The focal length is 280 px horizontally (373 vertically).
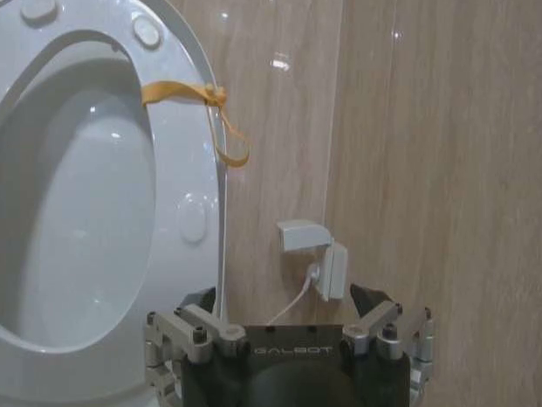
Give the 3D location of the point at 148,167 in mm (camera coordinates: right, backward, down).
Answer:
(-178, -413, -39)

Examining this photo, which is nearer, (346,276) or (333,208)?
(346,276)

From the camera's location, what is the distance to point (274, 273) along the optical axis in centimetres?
70.1

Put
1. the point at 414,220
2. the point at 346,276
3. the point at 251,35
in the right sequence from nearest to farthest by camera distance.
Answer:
1. the point at 414,220
2. the point at 346,276
3. the point at 251,35

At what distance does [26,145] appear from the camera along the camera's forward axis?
360 mm

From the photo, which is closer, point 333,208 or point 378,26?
point 378,26

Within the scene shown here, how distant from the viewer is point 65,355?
309 mm

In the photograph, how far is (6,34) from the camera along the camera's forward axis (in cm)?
35.0

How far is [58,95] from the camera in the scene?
380 millimetres

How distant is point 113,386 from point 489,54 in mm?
559

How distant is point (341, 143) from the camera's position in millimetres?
755

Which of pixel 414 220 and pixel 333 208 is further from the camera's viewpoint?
pixel 333 208

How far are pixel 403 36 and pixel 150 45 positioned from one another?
1.510ft

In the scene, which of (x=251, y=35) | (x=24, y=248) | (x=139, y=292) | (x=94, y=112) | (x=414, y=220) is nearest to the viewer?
(x=139, y=292)

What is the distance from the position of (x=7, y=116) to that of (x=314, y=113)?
60.0 centimetres

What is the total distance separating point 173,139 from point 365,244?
0.44 metres

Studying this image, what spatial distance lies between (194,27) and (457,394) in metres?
0.75

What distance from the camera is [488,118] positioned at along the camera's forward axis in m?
0.36

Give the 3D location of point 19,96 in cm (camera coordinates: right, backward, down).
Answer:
(-30.5, -34.5, -9.7)

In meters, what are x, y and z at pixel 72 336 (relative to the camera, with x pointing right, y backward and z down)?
(-0.256, -0.360, 0.129)

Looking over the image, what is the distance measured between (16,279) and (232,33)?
22.76 inches

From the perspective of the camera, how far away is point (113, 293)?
385 millimetres

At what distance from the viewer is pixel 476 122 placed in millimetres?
374
